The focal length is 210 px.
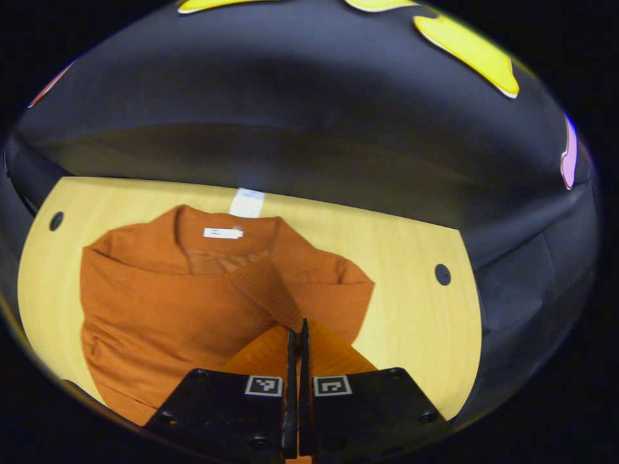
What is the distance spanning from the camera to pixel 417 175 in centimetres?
27.5

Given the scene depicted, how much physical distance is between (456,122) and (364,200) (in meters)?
0.228

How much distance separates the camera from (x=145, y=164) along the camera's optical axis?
25.0cm

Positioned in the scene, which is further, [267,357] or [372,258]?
[372,258]

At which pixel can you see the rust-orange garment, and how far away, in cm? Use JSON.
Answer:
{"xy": [168, 316], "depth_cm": 18.7}

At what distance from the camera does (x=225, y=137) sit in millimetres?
223

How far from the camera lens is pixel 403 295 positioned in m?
0.308

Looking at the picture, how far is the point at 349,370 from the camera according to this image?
0.077m

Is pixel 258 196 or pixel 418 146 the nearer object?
pixel 418 146

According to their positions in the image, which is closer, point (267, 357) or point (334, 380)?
point (334, 380)

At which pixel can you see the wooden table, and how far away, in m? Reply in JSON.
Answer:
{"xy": [407, 303], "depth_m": 0.301}

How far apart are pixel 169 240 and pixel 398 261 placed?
0.373 metres

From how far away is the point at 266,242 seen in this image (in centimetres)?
28.2

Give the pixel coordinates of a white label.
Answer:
(224,232)

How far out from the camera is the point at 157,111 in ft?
0.508

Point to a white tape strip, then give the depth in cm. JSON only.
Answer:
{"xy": [246, 203], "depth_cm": 32.8}

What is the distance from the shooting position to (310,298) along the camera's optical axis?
0.256 metres

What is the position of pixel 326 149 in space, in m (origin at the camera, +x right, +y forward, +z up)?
(0.023, 0.250, 0.122)

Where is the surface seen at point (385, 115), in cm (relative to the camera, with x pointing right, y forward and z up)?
(8.8, 18.9, 15.1)

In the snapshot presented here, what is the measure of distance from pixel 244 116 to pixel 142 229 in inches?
9.23

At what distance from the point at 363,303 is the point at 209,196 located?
0.316m
